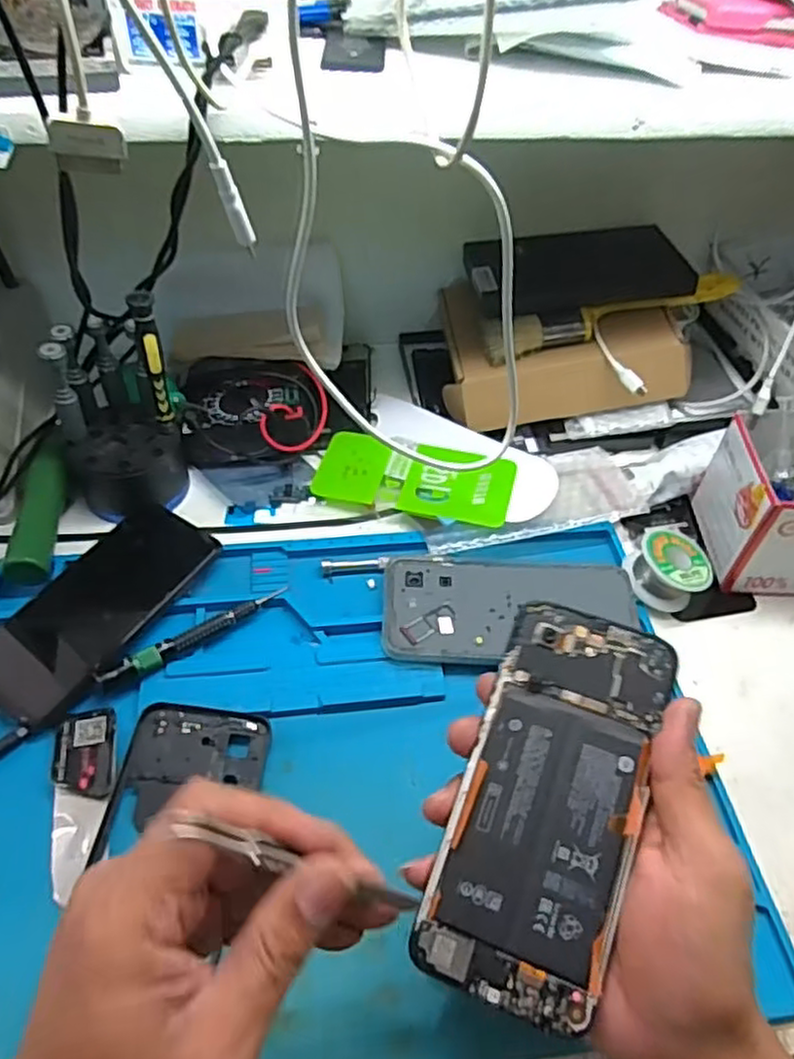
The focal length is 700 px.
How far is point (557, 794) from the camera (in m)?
0.305
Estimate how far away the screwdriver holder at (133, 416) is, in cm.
50.2
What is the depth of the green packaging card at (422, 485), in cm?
55.8
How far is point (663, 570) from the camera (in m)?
0.487
